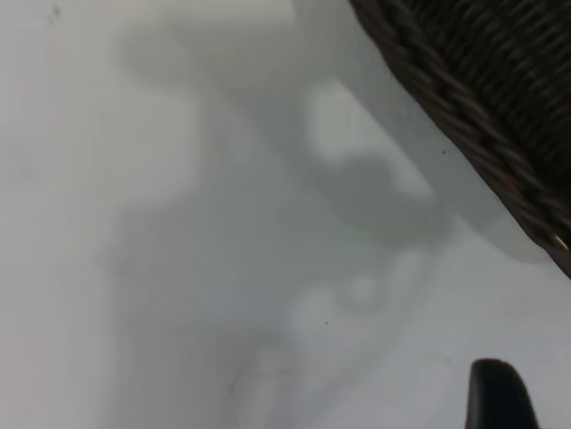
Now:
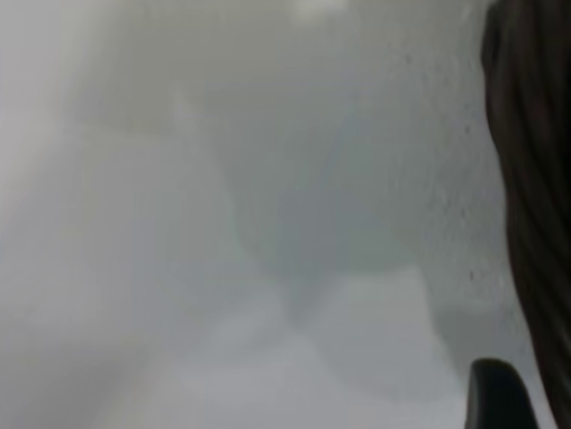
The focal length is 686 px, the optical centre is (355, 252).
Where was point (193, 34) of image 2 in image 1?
[229, 76]
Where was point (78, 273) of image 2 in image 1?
[217, 239]
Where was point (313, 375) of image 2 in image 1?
[378, 257]
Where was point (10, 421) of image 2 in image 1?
[211, 349]
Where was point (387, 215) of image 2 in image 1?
[379, 136]
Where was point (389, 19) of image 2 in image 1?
[330, 23]
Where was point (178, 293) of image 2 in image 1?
[277, 231]
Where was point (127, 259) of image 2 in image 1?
[241, 221]
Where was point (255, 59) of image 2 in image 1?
[267, 76]
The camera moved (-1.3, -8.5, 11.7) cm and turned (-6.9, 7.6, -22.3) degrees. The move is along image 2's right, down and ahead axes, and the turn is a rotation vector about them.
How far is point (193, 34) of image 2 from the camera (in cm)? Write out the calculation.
Match in image 1: (229, 76)
Lens distortion: small
Without the rotation = (229, 76) rotated by (6.9, -7.6, 22.3) degrees = (226, -76)
Parallax in y = -76 − 34 = -110 px
Pixels from centre = -76 − 252 = -328 px
Depth = (focal length × move down − pixels from centre × move ahead) ÷ parallax = (686 × (-8.5) − (-328) × 11.7) ÷ (-110) = (-5831 − (-3837.6)) ÷ (-110) = -1993.4 ÷ (-110) = 18.1 cm
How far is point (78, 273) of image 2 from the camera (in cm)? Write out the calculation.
Match in image 1: (217, 239)
Lens distortion: small
Without the rotation = (217, 239) rotated by (6.9, -7.6, 22.3) degrees = (151, 83)
Parallax in y = 83 − 273 = -190 px
Pixels from centre = 83 − 252 = -169 px
Depth = (focal length × move down − pixels from centre × move ahead) ÷ parallax = (686 × (-8.5) − (-169) × 11.7) ÷ (-190) = (-5831 − (-1977.3)) ÷ (-190) = -3853.7 ÷ (-190) = 20.3 cm
